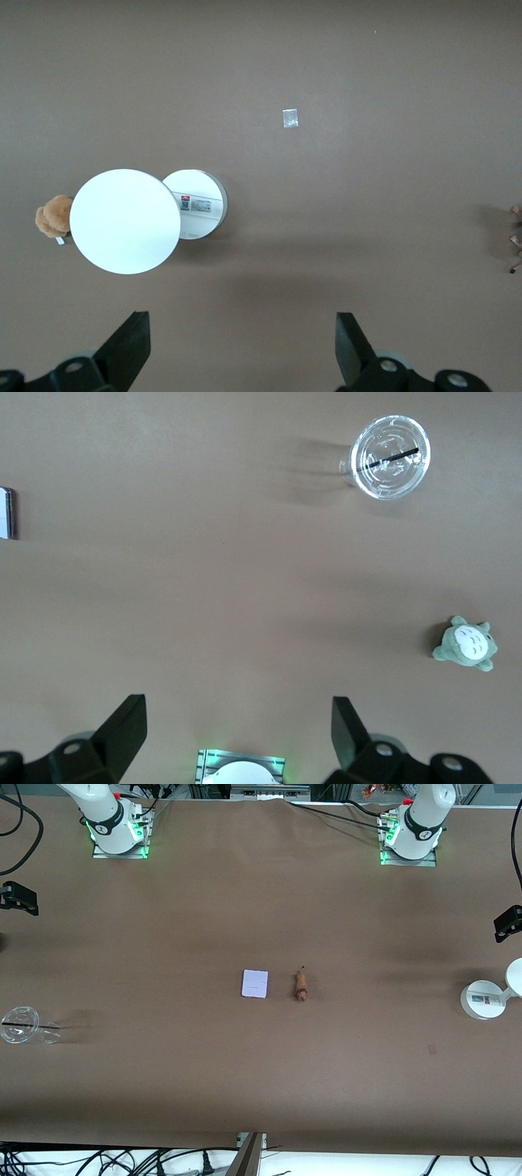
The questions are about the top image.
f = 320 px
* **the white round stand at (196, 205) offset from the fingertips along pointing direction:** 14.6 inches
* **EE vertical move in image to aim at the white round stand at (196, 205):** Up
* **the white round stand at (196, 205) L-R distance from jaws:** 4.1 inches to the left
